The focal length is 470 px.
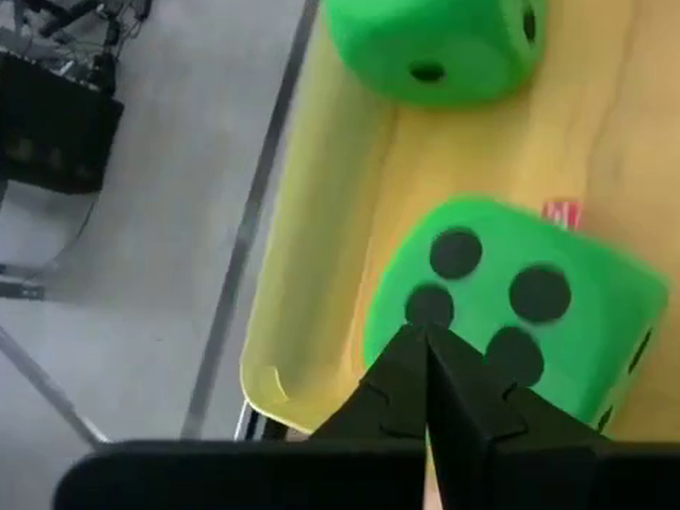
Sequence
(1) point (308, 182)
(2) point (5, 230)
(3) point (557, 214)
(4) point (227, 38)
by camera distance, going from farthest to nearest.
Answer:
(2) point (5, 230)
(4) point (227, 38)
(1) point (308, 182)
(3) point (557, 214)

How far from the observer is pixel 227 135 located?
184.7cm

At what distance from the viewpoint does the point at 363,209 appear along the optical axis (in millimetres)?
271

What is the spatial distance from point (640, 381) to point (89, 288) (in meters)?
2.476

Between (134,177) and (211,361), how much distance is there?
101.8 cm

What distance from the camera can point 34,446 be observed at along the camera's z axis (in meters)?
2.365

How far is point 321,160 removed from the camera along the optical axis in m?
0.252

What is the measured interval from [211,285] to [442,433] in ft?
5.711

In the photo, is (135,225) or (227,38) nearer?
(227,38)

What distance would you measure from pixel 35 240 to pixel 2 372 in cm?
76.1

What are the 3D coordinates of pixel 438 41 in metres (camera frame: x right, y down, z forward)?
(0.040, -0.087, 0.189)

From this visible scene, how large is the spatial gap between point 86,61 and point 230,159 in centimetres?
117.7

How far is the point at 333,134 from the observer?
0.844 ft

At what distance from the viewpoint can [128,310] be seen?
2.062 meters

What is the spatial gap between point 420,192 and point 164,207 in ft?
6.354

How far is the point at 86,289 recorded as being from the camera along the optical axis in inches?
90.83

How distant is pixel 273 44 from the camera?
1782mm

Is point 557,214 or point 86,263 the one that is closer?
point 557,214

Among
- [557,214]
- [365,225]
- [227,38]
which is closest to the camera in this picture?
[557,214]

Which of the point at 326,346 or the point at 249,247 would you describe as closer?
the point at 326,346

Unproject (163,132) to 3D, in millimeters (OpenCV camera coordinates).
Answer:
(-769, -536, 2138)

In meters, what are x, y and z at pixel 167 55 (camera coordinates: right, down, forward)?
(-0.787, -0.917, 2.238)

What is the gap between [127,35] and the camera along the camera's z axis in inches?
98.53
